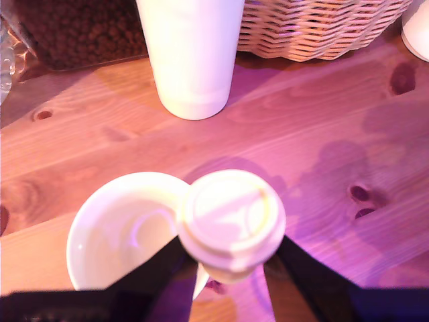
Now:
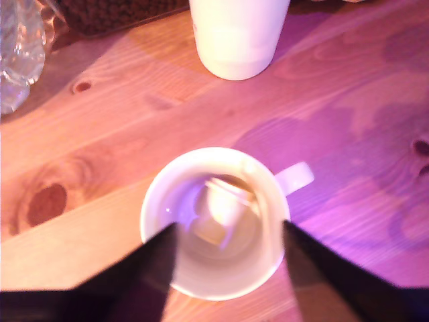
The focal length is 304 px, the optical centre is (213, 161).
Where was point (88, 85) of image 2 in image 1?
[49, 114]
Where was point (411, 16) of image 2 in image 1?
[350, 77]
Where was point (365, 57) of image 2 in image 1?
[308, 109]
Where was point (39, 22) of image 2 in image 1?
[9, 55]
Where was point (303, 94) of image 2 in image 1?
[252, 136]
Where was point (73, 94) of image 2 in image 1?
[33, 121]
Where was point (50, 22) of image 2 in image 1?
[22, 56]
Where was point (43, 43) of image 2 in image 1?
[11, 73]
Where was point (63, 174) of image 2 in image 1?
[9, 196]
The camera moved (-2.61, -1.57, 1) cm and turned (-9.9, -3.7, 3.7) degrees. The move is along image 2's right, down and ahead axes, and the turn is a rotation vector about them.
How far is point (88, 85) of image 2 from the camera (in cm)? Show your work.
Match in image 1: (49, 114)
Lens distortion: small
Without the rotation = (49, 114) rotated by (9.9, 3.7, -3.7) degrees = (63, 71)
Parallax in x = 63 - 88 = -25 px
Pixels from centre = 63 - 213 = -150 px
Depth = (focal length * move right - pixels from centre * move ahead) / parallax = (304 * (-2.61) - (-150) * 1) / (-25) = (-793.44 - (-150)) / (-25) = -643.44 / (-25) = 25.7 cm
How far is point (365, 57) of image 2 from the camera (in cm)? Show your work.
Match in image 1: (308, 109)
Lens distortion: small
Without the rotation = (308, 109) rotated by (9.9, 3.7, -3.7) degrees = (330, 44)
Parallax in x = 330 - 365 = -35 px
Pixels from centre = 330 - 213 = 117 px
Depth = (focal length * move right - pixels from centre * move ahead) / parallax = (304 * (-2.61) - 117 * 1) / (-35) = (-793.44 - 117) / (-35) = -910.44 / (-35) = 26.0 cm
